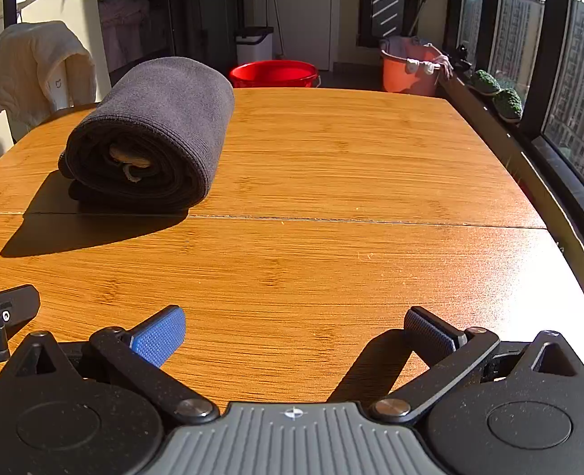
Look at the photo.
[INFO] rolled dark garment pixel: (156,135)
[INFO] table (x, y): (336,176)
